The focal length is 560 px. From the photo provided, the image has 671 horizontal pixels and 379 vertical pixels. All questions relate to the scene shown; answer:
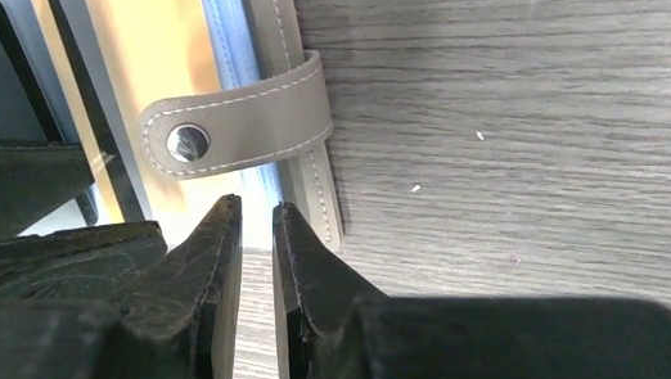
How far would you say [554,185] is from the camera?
14.7cm

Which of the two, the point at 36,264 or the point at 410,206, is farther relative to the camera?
the point at 410,206

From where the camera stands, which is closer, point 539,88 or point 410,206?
point 539,88

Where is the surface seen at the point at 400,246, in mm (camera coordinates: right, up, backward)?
(19, -17, -171)

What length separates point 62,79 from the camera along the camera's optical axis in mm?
156

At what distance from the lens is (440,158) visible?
0.498 ft

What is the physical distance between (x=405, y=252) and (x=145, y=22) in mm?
100

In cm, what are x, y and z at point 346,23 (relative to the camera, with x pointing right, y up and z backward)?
(0.3, 4.1, -13.8)

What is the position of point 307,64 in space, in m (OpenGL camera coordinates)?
(-0.007, 0.030, -0.134)

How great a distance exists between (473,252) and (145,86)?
104 mm

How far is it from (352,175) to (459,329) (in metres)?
0.126

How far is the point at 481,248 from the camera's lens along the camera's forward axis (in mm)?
163

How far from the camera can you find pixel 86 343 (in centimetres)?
3.6

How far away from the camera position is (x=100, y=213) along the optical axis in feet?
0.609

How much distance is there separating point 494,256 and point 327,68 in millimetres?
71

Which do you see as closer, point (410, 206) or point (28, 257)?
point (28, 257)

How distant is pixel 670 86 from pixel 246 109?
9.3cm

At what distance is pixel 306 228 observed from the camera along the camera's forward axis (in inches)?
4.82

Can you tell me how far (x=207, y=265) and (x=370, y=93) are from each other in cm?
7.0

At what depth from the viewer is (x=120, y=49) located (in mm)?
147

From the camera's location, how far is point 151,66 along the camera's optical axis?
147 millimetres
